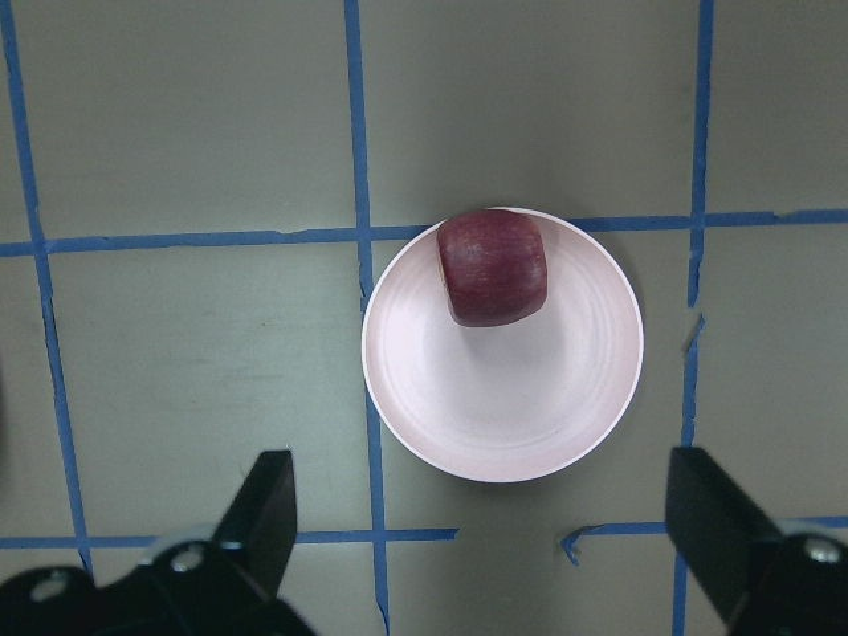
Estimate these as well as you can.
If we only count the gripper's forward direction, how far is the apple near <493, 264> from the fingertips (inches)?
approximately 8.8 in
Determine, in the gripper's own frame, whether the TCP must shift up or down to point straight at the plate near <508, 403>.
down
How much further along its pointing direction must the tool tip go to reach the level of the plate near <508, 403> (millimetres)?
approximately 295 mm
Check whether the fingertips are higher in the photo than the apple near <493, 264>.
no
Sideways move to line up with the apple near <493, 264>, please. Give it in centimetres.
right: 1.9 cm
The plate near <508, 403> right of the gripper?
yes
